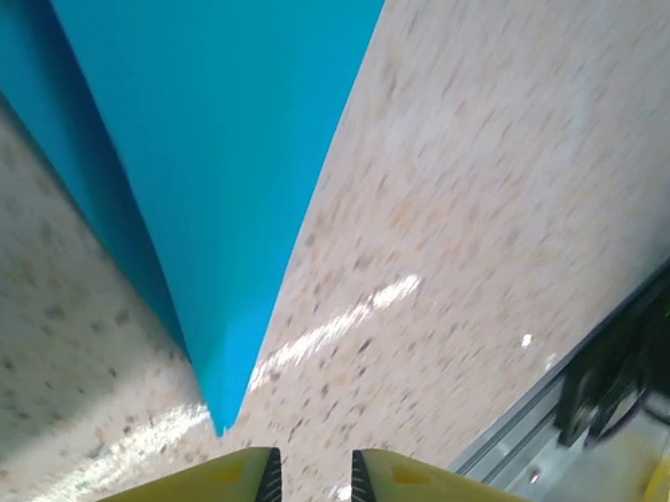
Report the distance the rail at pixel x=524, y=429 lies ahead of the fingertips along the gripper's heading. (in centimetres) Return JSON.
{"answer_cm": 15.2}

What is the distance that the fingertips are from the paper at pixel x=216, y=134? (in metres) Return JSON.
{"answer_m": 0.065}

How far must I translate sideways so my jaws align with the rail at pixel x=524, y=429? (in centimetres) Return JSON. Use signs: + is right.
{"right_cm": 11.4}

